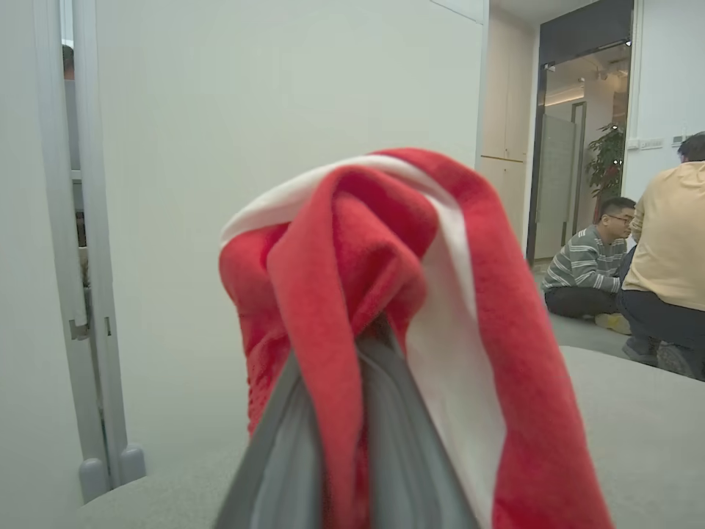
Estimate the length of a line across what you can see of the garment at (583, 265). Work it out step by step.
Physical span ≈ 34.7 cm
Edge pixels: (583, 286), (584, 229)
Span in pixels = √((584 − 583)² + (286 − 229)²) = 57 px
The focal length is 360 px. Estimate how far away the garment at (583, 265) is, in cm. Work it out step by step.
Distance = focal length × physical span / span in pixels = 360 × 34.7 / 57 = 219.2 cm
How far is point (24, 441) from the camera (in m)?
0.597
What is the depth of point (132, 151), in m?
0.631
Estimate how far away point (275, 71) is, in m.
0.744
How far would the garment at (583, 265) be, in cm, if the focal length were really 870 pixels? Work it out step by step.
Distance = focal length × physical span / span in pixels = 870 × 34.7 / 57 = 529.6 cm
